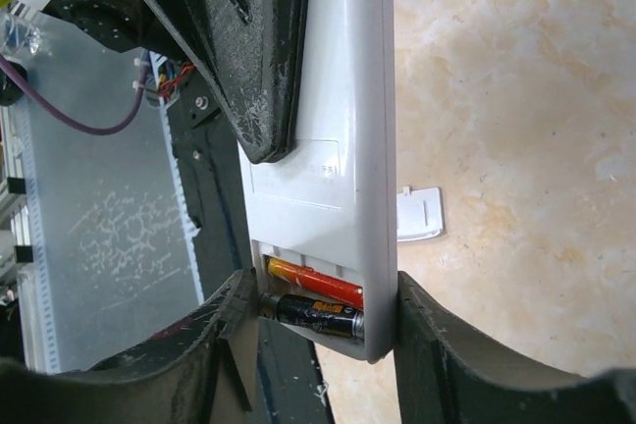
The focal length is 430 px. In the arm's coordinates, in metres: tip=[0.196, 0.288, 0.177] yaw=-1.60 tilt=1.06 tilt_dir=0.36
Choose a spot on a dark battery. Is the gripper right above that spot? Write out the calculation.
Dark battery: pixel (330, 318)
Going straight down, the gripper lands at: (326, 281)
Gap right in the image ≈ 0.011 m
Gap up in the image ≈ -0.011 m
Image right, in the arm's axes = (cos(yaw), sin(yaw)) = (cos(-1.60), sin(-1.60)) = (-0.029, -1.000)
Image up, in the arm's axes = (-sin(yaw), cos(yaw)) = (1.000, -0.029)
Move = gap right × image right + gap up × image up = 0.011 × (-0.029, -1.000) + (-0.011) × (1.000, -0.029) = (-0.011, -0.011) m
Target = tip + move = (0.196, 0.288) + (-0.011, -0.011) = (0.185, 0.277) m
Distance to move = √((-0.011)² + (-0.011)²) = 0.016 m
Lined up (within 0.02 m)? 0.016 < 0.02, so yes
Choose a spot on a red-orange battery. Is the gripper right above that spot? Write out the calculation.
Red-orange battery: pixel (327, 286)
Going straight down, the gripper lands at: (326, 281)
Gap right in the image ≈ 0.013 m
Gap up in the image ≈ -0.001 m
Image right, in the arm's axes = (cos(yaw), sin(yaw)) = (cos(-1.60), sin(-1.60)) = (-0.029, -1.000)
Image up, in the arm's axes = (-sin(yaw), cos(yaw)) = (1.000, -0.029)
Move = gap right × image right + gap up × image up = 0.013 × (-0.029, -1.000) + (-0.001) × (1.000, -0.029) = (-0.001, -0.013) m
Target = tip + move = (0.196, 0.288) + (-0.001, -0.013) = (0.195, 0.275) m
Distance to move = √((-0.001)² + (-0.013)²) = 0.013 m
Lined up (within 0.02 m)? 0.013 < 0.02, so yes
